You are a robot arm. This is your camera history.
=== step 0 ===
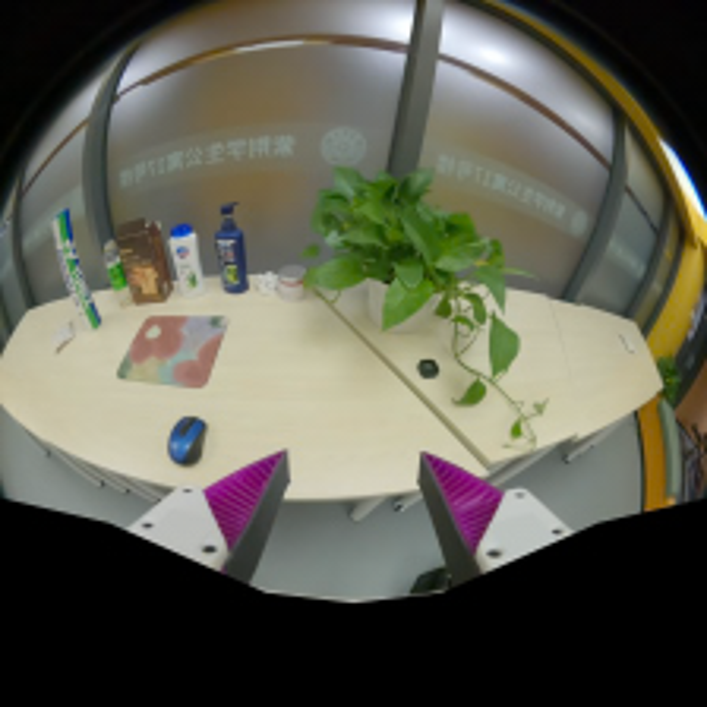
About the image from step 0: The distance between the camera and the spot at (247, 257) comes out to 80.1 cm.
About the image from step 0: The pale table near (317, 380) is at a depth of 52.5 cm.
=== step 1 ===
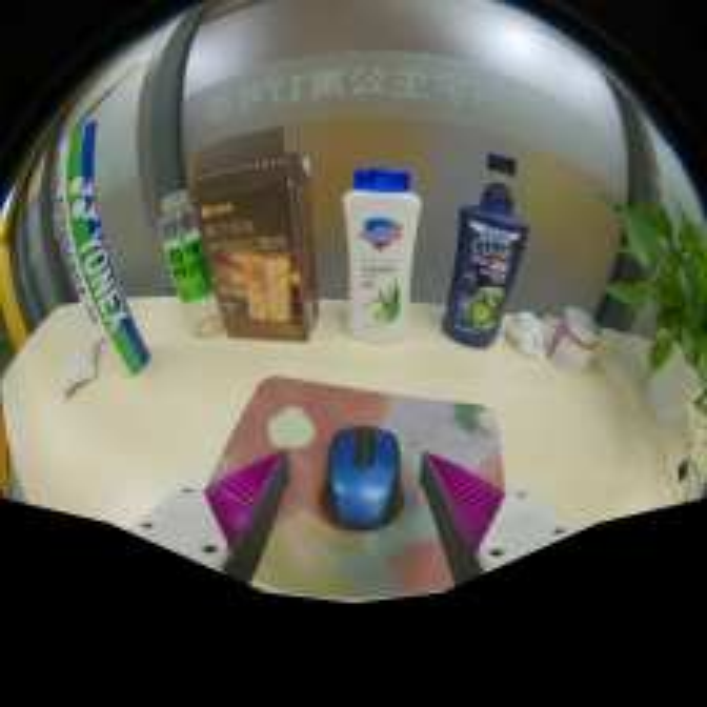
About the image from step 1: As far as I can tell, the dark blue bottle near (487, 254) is 25.4 cm from the camera.
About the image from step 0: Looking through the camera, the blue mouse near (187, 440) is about 36.1 cm away.
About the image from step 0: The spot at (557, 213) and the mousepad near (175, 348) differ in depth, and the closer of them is the mousepad near (175, 348).
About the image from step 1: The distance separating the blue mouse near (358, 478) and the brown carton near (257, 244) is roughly 24.3 cm.
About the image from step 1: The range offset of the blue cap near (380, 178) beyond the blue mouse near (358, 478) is 4.8 cm.
